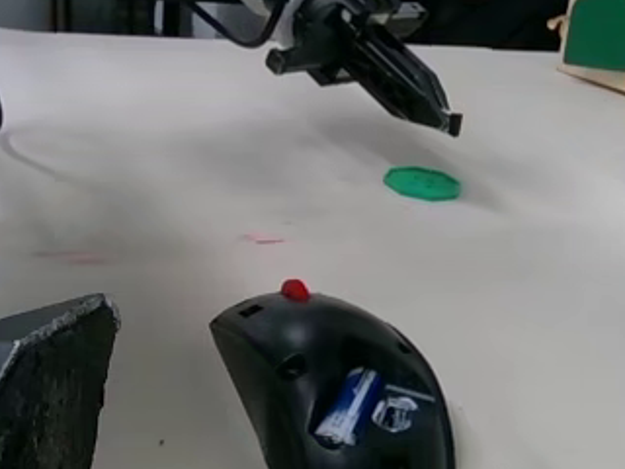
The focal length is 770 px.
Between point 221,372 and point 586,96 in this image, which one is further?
point 586,96

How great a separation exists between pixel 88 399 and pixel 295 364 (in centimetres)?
15.6

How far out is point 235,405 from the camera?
257 millimetres

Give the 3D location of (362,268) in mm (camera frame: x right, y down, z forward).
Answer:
(23, 17, 365)

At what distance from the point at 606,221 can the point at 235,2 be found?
286 mm

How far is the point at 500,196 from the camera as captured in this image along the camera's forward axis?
1.568ft

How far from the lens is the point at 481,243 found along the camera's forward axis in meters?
0.407

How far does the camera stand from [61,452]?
0.081 m

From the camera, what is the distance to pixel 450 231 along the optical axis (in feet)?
1.364

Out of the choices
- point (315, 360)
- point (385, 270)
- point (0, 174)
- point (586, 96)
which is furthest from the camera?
point (586, 96)

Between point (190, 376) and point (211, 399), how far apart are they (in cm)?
1.5

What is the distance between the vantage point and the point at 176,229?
15.18 inches

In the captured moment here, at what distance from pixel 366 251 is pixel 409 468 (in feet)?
0.564

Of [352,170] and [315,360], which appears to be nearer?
[315,360]

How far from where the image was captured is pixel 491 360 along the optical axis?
0.980 ft

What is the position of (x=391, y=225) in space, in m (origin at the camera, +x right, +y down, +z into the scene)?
(0.042, -0.004, 0.416)

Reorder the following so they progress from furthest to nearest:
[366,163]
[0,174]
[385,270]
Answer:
[366,163]
[0,174]
[385,270]

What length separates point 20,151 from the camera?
46.5 cm

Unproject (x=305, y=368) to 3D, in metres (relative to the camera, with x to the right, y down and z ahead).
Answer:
(-0.003, 0.043, 0.244)

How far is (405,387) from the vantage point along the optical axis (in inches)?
9.51

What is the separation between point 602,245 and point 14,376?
0.399 m

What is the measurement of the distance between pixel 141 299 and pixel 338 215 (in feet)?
0.455

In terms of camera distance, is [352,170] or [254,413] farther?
[352,170]
